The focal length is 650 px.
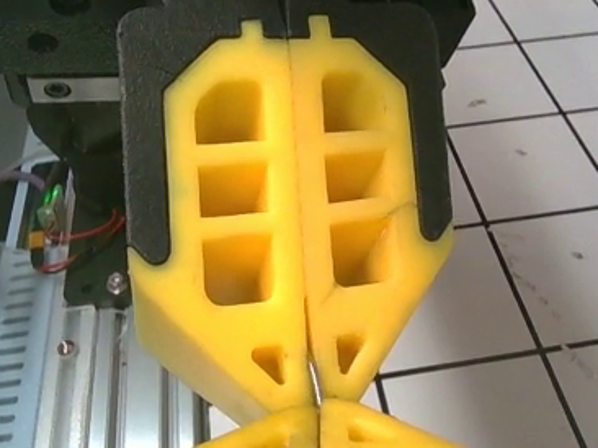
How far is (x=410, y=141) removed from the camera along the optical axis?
0.103m

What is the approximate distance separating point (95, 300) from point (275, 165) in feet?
1.116

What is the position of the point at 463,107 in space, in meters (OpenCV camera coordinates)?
(0.135, -0.096, 0.527)

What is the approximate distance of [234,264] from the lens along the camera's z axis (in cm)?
10.0

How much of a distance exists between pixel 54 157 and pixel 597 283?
40.3cm

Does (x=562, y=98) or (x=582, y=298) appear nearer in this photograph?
(x=582, y=298)

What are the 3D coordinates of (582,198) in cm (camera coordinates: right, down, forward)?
(20.3, -1.8, 46.0)

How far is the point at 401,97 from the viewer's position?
4.07 inches

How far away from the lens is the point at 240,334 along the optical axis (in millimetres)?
93

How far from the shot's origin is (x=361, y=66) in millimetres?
102

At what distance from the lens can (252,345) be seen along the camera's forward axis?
0.094 m

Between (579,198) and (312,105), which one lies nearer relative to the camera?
(312,105)

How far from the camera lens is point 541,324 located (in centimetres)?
39.6

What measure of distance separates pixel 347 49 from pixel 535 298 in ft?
1.134

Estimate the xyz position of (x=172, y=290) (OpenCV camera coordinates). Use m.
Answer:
(-0.018, 0.009, 0.092)

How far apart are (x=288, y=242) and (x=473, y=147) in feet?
1.399

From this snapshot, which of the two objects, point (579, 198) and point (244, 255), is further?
point (579, 198)

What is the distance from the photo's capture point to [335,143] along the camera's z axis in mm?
100

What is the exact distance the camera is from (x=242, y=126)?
0.106 metres

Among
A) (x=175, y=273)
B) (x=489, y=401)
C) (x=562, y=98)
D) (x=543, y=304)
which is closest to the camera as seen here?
(x=175, y=273)

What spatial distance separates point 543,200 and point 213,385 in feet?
1.336

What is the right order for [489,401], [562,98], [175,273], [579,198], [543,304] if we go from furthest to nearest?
[562,98]
[579,198]
[543,304]
[489,401]
[175,273]
